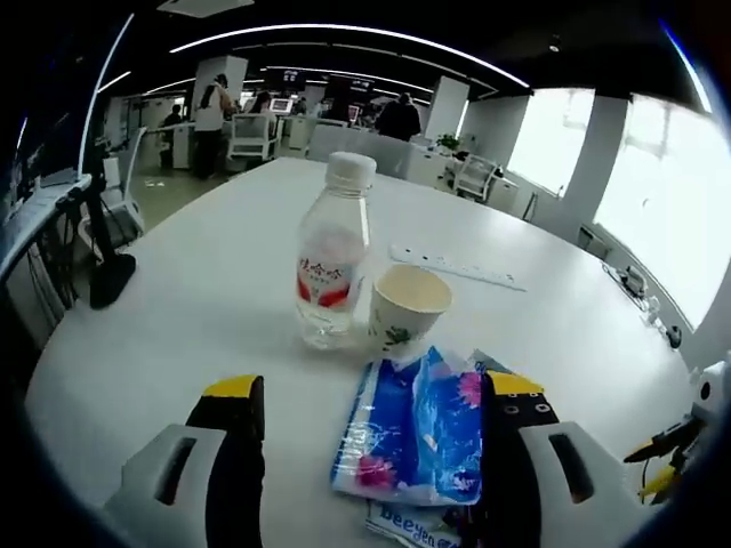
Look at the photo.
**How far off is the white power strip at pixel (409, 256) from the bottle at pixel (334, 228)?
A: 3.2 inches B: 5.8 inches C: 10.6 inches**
C

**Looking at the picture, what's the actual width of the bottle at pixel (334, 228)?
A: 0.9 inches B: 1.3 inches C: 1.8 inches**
C

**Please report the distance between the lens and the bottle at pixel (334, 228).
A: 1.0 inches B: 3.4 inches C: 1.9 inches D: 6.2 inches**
D

